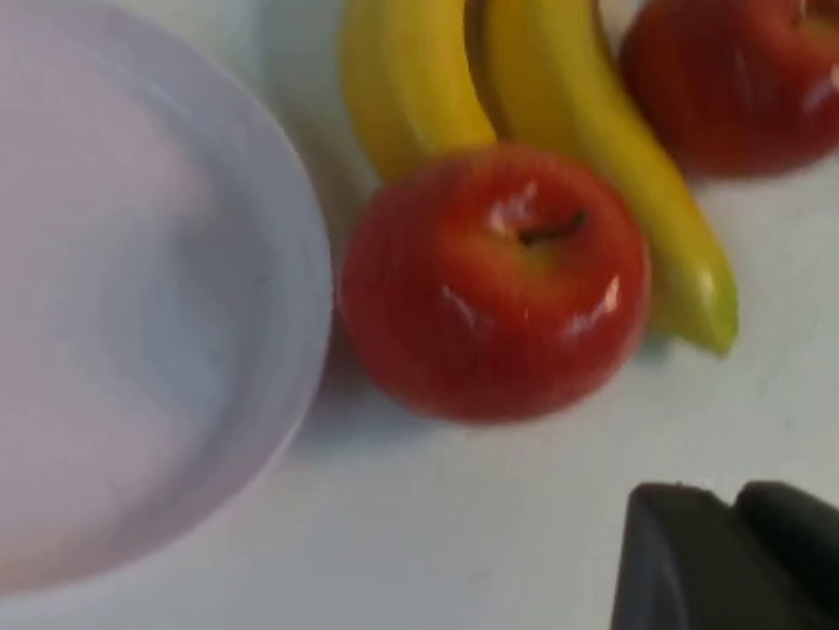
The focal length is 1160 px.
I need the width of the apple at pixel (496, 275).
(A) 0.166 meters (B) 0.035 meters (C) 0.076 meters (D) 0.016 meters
C
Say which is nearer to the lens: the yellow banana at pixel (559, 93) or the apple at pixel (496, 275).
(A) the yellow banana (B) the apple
B
